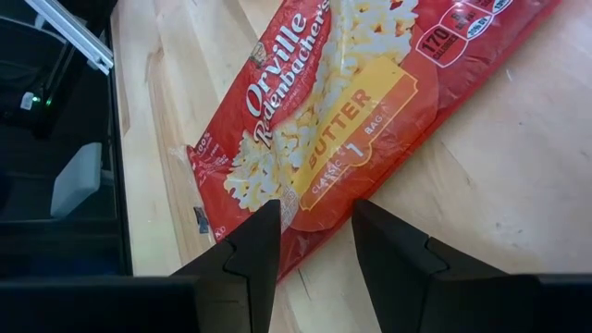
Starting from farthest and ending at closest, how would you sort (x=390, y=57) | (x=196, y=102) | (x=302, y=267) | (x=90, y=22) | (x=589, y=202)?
(x=90, y=22)
(x=196, y=102)
(x=302, y=267)
(x=390, y=57)
(x=589, y=202)

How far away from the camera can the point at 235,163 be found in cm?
14.2

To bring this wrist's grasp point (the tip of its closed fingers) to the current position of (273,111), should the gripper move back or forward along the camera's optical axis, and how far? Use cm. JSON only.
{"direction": "forward", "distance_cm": 2.0}

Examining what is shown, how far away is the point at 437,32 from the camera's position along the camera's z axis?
89mm

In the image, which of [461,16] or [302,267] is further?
[302,267]

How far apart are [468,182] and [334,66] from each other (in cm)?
5.8

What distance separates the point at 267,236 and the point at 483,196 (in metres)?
0.06

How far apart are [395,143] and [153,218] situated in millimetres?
172

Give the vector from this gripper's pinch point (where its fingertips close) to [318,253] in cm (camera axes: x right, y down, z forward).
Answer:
(-0.1, 1.6, 0.6)

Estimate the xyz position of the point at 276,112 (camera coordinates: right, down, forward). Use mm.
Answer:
(-8, -22, 128)

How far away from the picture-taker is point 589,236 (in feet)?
0.23

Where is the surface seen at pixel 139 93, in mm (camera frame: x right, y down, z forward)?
(-133, -61, 256)

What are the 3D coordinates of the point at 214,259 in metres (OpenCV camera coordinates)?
(-0.017, 0.020, 0.064)

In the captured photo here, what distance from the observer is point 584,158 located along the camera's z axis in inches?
2.86

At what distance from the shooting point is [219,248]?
69 mm

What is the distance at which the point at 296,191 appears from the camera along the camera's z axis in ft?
0.36

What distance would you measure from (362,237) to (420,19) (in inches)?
2.75

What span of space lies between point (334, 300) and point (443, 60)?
87 millimetres

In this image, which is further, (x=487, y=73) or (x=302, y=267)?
(x=302, y=267)

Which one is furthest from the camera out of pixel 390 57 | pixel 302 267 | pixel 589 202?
pixel 302 267

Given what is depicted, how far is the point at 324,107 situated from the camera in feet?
0.35

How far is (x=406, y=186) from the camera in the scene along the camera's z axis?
98mm

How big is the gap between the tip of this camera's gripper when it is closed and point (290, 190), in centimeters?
1.5

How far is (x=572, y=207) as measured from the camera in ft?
0.24

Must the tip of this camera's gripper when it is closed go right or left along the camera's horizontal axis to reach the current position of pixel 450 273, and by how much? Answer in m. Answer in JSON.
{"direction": "right", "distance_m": 0.020}

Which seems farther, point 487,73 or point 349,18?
point 349,18

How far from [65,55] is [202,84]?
396mm
